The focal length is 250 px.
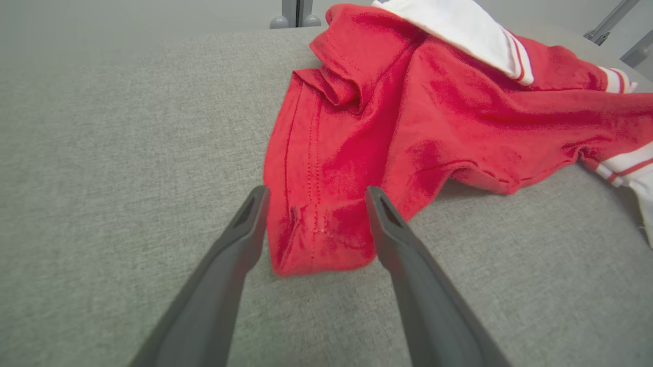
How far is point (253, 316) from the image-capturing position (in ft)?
0.336

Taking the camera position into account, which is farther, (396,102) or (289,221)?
(396,102)

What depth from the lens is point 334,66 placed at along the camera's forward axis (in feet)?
0.553

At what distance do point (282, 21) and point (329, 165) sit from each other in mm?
482

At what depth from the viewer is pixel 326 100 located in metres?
0.176

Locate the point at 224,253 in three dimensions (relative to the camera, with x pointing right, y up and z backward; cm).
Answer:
(-2.9, -2.2, -7.1)

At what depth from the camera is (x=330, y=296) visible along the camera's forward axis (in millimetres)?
110

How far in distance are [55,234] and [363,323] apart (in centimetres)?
14.8

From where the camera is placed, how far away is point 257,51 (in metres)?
0.217

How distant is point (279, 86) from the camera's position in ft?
0.609

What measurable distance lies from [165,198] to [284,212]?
6.1 cm

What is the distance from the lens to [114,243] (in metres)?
0.111

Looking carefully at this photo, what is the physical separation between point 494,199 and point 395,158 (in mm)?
75

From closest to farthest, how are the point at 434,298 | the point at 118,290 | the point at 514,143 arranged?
the point at 434,298, the point at 118,290, the point at 514,143

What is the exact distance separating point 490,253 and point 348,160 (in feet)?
0.298

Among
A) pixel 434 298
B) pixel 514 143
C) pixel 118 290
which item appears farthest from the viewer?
pixel 514 143

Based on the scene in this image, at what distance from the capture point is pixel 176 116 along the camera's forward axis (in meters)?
0.159

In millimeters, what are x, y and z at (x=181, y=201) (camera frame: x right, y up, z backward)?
(-73, -12, -126)

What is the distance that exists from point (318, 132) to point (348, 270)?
8.5 cm

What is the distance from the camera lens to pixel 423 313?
0.058m

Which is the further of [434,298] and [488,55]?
[488,55]

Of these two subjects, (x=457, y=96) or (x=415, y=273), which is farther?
(x=457, y=96)

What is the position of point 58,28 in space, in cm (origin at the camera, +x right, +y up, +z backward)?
(-44.8, 25.1, -38.8)
